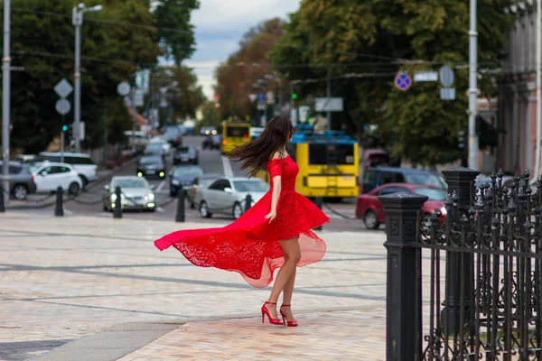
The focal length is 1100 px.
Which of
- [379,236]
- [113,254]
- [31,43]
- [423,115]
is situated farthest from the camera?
[31,43]

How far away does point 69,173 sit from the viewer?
49.7 m

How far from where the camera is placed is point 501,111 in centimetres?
6066

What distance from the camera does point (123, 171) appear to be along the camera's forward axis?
239ft

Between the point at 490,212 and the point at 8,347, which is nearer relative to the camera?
the point at 490,212

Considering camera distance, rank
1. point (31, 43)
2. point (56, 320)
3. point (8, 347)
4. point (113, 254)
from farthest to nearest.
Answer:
point (31, 43), point (113, 254), point (56, 320), point (8, 347)

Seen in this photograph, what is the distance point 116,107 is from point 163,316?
6884cm

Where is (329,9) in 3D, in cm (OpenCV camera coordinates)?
(281, -825, 5306)

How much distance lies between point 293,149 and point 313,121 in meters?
28.2

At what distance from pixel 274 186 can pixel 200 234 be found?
81 centimetres

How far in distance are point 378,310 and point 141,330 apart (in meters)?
2.61

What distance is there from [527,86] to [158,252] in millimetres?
38018

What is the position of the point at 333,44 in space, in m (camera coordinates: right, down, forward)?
(3.08, -6.68, 54.09)

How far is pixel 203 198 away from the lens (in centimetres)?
3619

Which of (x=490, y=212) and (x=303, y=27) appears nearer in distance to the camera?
(x=490, y=212)

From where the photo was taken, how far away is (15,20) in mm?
62125

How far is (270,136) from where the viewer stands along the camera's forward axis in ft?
31.1

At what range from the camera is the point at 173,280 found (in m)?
14.4

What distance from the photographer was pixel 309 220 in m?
9.48

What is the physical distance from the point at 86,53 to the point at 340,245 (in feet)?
151

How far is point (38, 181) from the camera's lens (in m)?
48.2

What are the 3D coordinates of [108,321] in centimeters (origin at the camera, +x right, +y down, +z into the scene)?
(-153, 133, 1038)

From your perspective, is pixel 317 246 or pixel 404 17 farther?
pixel 404 17
